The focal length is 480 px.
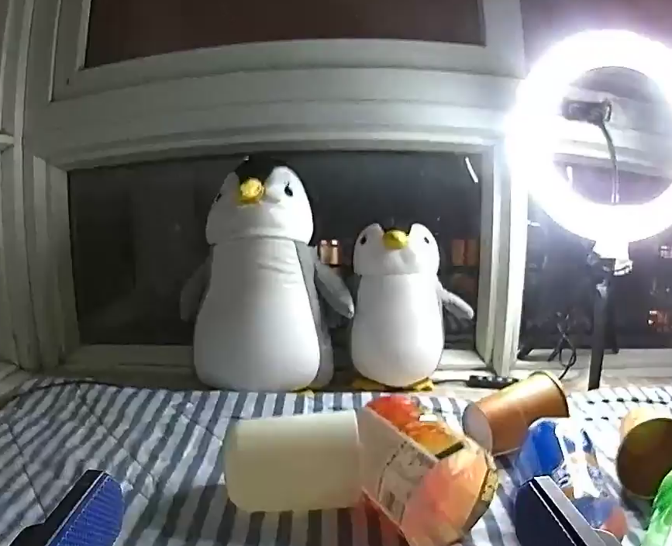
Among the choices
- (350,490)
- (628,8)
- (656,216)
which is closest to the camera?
(350,490)

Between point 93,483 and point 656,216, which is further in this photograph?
point 656,216

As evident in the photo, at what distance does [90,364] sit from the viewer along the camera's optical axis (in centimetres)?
66.4

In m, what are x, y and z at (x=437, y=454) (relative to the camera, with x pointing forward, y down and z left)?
(0.268, 0.108, -0.062)

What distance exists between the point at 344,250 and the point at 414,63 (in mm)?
275

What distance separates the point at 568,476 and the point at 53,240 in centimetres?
73.4

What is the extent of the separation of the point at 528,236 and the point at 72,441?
626 millimetres

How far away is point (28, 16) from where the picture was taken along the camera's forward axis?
560 mm

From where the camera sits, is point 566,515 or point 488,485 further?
point 488,485

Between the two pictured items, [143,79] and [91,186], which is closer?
[143,79]

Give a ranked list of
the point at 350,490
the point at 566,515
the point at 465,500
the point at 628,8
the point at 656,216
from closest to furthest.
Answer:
the point at 566,515 → the point at 465,500 → the point at 350,490 → the point at 656,216 → the point at 628,8

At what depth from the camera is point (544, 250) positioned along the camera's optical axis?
0.64m

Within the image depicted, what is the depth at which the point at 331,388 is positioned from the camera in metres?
0.59

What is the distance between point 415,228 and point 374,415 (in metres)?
0.30

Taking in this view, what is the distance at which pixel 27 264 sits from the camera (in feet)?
2.06

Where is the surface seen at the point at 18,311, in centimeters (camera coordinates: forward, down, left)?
(61.9, 4.5, 49.0)

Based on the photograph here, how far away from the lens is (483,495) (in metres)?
0.28

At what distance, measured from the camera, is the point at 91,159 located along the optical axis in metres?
0.64

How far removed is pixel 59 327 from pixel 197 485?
46.5 cm

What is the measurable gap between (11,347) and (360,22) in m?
0.70

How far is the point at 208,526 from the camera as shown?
0.972ft

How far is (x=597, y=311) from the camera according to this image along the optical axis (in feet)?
1.81

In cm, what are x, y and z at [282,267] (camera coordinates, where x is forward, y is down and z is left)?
(54.7, -0.7, 6.1)
